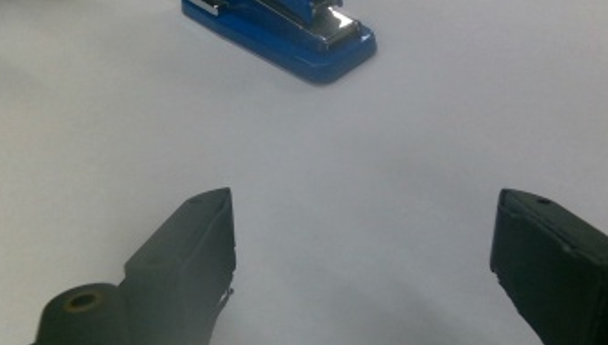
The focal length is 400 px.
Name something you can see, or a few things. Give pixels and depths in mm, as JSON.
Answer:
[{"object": "blue stapler", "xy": [284, 22], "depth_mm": 216}]

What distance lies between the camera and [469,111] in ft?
0.613

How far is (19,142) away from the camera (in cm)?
19.7

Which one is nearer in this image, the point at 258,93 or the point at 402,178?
the point at 402,178

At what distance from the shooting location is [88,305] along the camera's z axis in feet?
0.212

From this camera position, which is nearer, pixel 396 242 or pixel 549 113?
pixel 396 242

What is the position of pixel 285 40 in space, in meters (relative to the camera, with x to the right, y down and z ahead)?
(-0.009, -0.071, 0.216)

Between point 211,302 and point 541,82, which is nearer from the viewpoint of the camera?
point 211,302

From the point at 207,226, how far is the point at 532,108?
0.564 feet

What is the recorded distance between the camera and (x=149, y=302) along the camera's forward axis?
0.066 m

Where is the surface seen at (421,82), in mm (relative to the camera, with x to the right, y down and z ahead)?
(62, -47, 203)

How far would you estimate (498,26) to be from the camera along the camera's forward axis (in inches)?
9.13

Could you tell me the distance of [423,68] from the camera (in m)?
0.212

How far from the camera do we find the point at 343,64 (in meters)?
0.208

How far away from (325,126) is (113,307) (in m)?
0.138

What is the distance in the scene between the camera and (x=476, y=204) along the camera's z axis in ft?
0.499

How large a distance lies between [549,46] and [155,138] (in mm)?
217

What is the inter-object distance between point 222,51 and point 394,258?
0.526 feet
